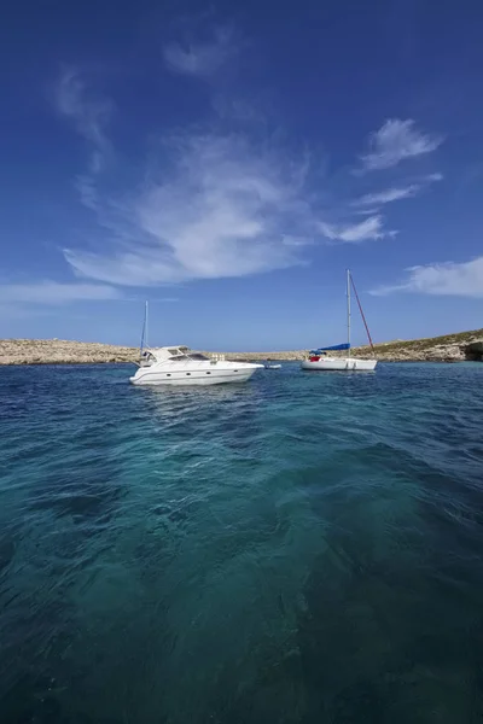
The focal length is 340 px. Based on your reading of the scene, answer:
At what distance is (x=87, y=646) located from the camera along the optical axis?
3.96 meters

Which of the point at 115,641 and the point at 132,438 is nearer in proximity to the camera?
the point at 115,641

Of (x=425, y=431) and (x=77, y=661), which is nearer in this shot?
(x=77, y=661)

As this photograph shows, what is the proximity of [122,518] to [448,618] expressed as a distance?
19.0 feet

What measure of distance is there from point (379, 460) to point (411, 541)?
14.6 feet

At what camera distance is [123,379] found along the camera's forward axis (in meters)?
40.9

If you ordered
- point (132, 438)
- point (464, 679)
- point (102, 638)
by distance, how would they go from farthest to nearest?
point (132, 438), point (102, 638), point (464, 679)

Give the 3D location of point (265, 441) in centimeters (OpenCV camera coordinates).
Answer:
(88, 296, 1262)

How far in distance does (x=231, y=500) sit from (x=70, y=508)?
3.59 meters

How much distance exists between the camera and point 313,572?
514 cm

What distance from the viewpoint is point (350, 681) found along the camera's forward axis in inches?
136

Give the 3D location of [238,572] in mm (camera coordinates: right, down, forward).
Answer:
(-47, 3247, 5195)

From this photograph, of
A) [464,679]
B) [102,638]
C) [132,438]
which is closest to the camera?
[464,679]

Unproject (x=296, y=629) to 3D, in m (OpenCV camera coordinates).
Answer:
(0.67, 3.25, 4.09)

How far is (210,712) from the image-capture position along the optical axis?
3.22 m

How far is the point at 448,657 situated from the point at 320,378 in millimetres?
37109

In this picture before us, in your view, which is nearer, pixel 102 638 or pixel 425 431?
pixel 102 638

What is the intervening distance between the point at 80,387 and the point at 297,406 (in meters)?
21.9

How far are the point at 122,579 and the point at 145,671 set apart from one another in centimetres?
167

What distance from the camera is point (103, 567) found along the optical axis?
5.41 metres

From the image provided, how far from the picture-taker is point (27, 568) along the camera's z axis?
17.9ft

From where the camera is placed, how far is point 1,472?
32.3 feet

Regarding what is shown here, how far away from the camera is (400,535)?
6094 millimetres
